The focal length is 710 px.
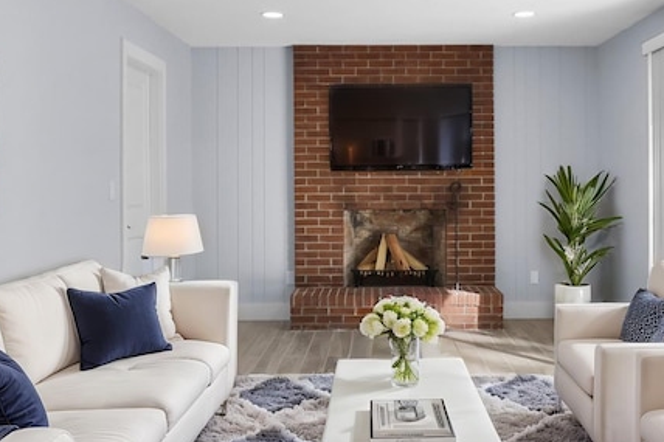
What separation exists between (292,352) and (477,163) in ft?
8.25

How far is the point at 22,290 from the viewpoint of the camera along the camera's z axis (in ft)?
10.2

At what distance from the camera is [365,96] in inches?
257

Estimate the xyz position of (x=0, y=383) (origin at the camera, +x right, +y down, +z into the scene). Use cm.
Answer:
(-98, 48, 218)

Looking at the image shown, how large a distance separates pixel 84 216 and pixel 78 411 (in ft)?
6.02

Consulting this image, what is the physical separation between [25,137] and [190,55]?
323cm

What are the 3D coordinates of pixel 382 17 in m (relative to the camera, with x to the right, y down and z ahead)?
(0.39, -1.55, 5.39)

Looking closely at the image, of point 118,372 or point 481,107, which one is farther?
point 481,107

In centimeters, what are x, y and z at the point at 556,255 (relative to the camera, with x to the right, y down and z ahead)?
(213, 32, 662)

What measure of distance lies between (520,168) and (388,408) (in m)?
4.42

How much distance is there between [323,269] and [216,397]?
3.02 meters

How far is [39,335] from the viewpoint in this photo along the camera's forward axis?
10.1ft

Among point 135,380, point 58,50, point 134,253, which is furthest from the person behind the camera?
point 134,253

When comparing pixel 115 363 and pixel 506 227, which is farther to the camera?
pixel 506 227

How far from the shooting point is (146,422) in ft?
8.57

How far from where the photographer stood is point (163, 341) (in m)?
3.63

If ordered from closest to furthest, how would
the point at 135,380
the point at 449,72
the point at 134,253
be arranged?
the point at 135,380 < the point at 134,253 < the point at 449,72

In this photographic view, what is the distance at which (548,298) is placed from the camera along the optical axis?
6.63 meters

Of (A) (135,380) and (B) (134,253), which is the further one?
(B) (134,253)

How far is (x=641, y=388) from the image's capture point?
268 cm

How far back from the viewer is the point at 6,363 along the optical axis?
7.75 ft

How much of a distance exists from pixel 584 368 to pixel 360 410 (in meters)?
1.23

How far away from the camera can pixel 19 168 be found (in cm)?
354
